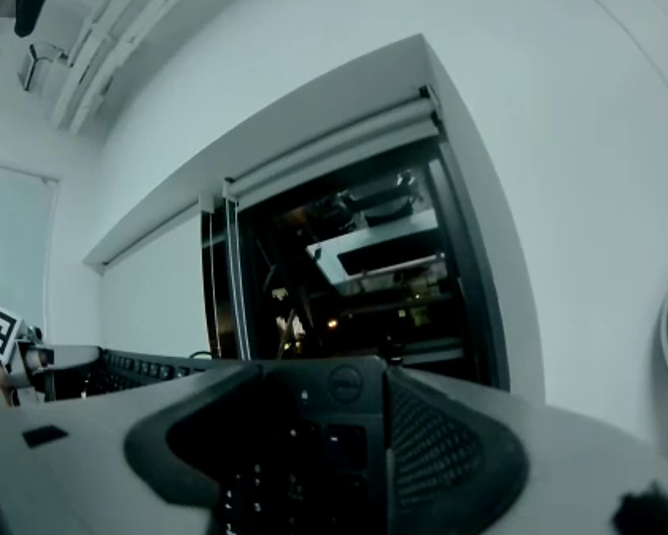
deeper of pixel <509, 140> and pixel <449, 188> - Pixel <449, 188>.
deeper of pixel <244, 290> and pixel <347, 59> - Pixel <244, 290>.
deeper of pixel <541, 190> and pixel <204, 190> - Pixel <204, 190>.
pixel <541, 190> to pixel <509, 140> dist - 9.5 centimeters.
